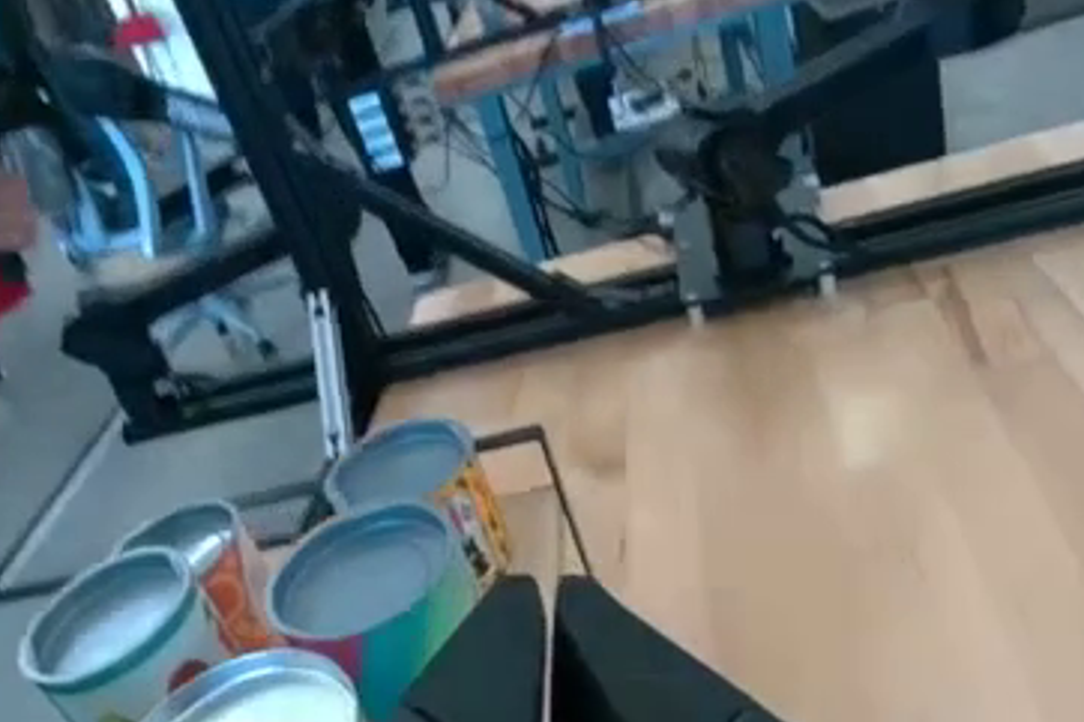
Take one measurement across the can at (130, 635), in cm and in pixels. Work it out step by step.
Real size ≈ 5.9 cm
Endpoints: (55, 701), (193, 581)
Size in the image = √((193 - 55)² + (701 - 581)²) = 183 px
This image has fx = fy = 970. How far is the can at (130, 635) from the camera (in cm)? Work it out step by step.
Distance = focal length × real size / size in the image = 970 × 5.9 / 183 = 31.3 cm
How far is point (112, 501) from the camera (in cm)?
283.3
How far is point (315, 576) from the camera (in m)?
0.321
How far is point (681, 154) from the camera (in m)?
0.765
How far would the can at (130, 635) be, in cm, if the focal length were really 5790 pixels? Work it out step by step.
Distance = focal length × real size / size in the image = 5790 × 5.9 / 183 = 186.7 cm
